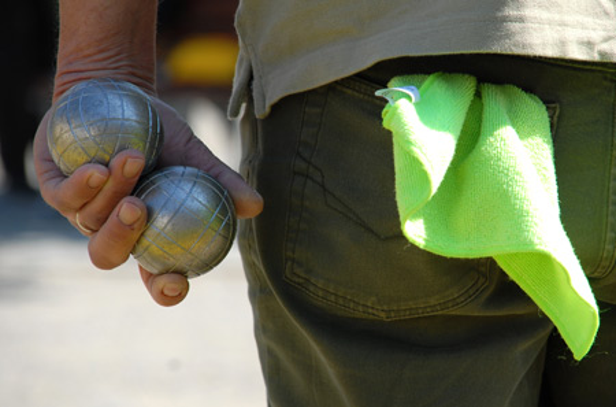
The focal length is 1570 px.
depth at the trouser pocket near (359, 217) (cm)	103
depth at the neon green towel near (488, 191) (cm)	94
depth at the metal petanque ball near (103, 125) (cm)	103
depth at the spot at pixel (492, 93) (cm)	98
